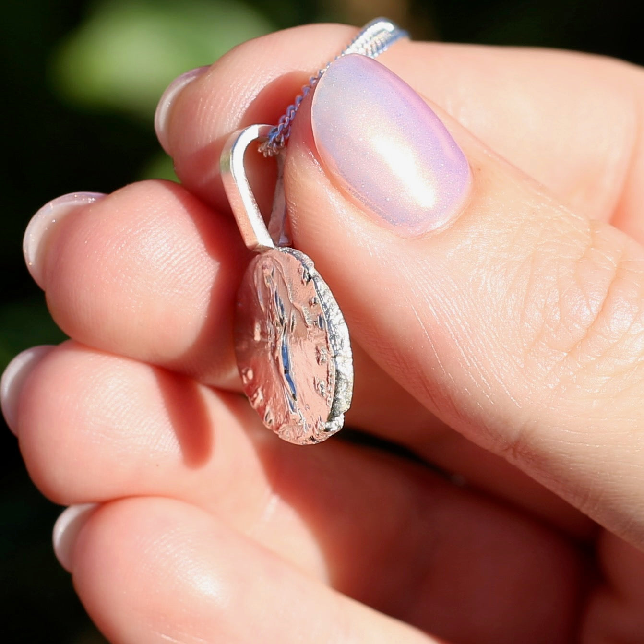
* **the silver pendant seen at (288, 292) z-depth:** 8.5 centimetres.
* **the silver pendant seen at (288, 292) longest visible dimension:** 2.8 centimetres.
